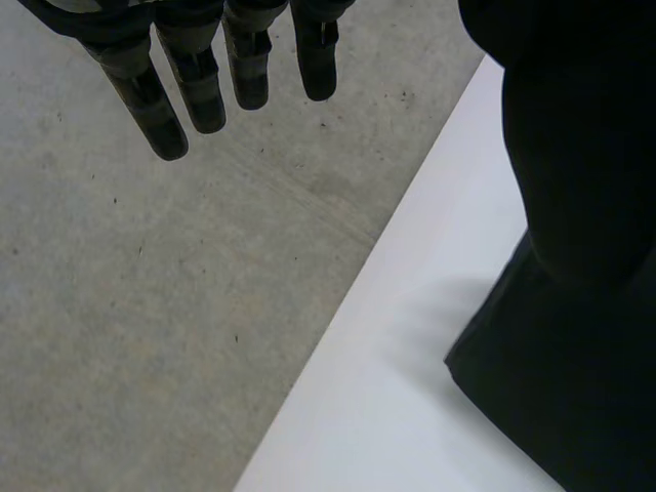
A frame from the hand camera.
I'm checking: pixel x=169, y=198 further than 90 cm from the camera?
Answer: no
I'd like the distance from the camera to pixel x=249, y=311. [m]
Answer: ~0.533 m
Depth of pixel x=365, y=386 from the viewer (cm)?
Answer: ~36.2 cm
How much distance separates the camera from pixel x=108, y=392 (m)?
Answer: ~0.488 m
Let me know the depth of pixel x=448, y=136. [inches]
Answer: ~21.8 in
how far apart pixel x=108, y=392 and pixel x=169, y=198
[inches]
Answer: ~9.8 in
